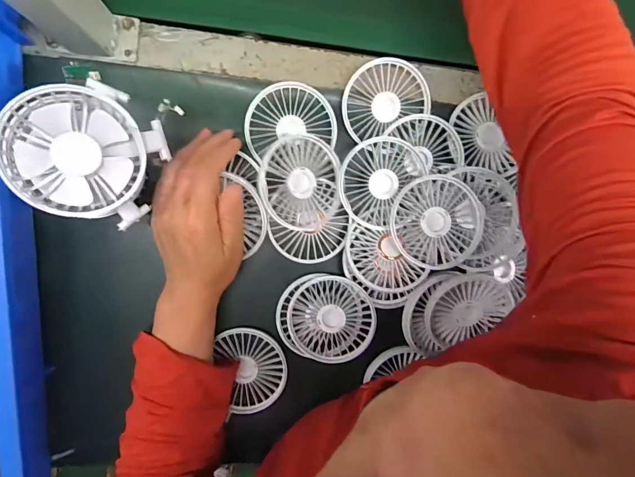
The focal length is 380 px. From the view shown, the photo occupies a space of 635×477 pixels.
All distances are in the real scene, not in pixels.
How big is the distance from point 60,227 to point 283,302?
223 millimetres

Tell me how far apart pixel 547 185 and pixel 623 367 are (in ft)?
0.429

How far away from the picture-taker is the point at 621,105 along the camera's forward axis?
0.239m

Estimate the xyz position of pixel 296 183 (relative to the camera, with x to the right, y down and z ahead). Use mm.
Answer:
(-20, -52, 354)

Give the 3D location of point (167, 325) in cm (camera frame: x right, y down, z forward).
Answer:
(-13.5, 7.8, 33.8)

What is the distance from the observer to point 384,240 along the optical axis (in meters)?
0.377

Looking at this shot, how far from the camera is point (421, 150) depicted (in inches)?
14.84

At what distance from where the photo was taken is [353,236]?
1.266ft

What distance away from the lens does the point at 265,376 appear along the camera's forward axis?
39.4 cm

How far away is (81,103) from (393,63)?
0.906 feet

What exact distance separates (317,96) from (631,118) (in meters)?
0.247

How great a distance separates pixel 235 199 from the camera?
0.303 metres

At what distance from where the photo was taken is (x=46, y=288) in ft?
1.172

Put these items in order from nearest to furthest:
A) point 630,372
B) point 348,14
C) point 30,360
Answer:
point 630,372 < point 30,360 < point 348,14

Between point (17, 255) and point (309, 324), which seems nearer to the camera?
point (17, 255)

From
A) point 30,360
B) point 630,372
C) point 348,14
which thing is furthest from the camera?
point 348,14

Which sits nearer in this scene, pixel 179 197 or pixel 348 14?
pixel 179 197

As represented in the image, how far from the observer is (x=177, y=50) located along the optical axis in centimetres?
35.5

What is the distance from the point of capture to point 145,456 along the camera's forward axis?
327mm

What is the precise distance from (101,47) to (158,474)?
370mm

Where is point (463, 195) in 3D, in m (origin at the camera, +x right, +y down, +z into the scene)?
(0.144, -0.042, 0.368)

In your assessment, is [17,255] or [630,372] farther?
[17,255]

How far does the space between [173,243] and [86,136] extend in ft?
0.327
